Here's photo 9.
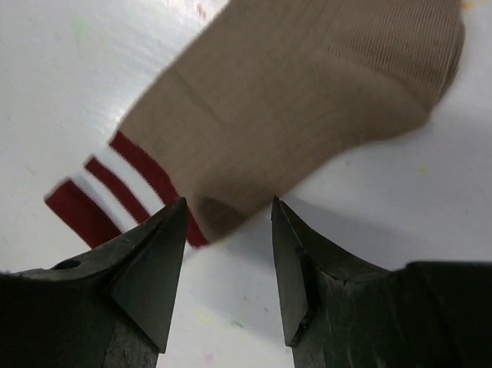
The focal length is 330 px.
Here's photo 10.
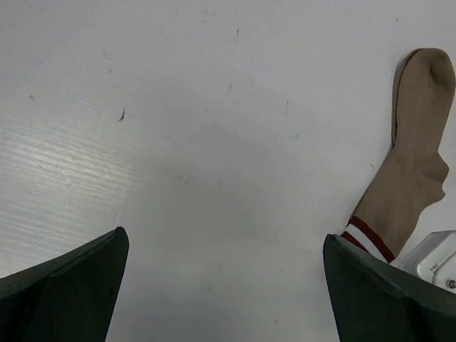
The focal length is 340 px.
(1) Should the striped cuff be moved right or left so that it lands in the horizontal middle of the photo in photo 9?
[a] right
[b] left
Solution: [a] right
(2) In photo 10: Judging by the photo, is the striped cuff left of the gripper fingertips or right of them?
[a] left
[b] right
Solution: [b] right
